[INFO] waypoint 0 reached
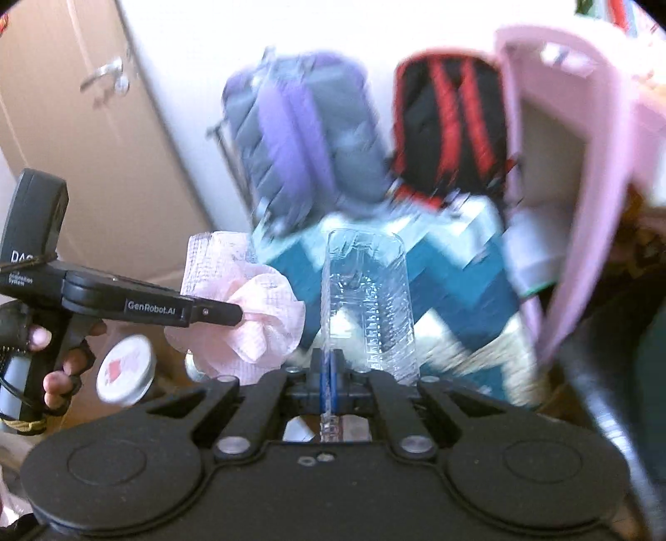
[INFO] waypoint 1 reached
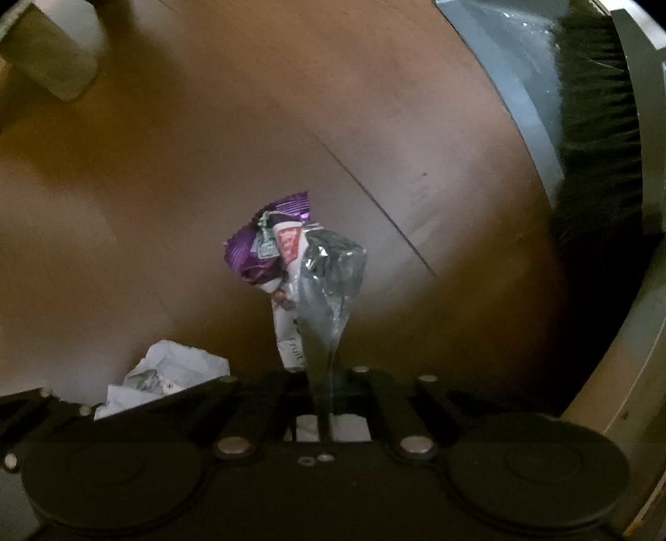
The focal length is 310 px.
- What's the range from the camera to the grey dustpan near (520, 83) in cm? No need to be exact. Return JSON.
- {"estimate_cm": 19}
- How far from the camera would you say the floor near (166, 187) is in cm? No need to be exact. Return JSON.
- {"estimate_cm": 18}
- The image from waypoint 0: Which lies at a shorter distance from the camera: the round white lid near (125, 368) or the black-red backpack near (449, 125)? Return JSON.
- {"estimate": "black-red backpack"}
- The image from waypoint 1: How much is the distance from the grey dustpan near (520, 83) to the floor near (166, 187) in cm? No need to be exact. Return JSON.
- {"estimate_cm": 30}
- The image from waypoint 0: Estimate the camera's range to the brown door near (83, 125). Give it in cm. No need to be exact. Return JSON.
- {"estimate_cm": 68}
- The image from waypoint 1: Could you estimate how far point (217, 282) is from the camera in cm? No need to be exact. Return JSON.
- {"estimate_cm": 18}
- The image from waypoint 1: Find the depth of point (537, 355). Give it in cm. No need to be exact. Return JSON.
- {"estimate_cm": 20}
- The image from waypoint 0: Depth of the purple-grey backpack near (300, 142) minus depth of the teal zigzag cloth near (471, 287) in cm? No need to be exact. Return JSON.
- {"estimate_cm": 8}
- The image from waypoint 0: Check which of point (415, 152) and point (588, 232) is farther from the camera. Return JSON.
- {"estimate": "point (415, 152)"}
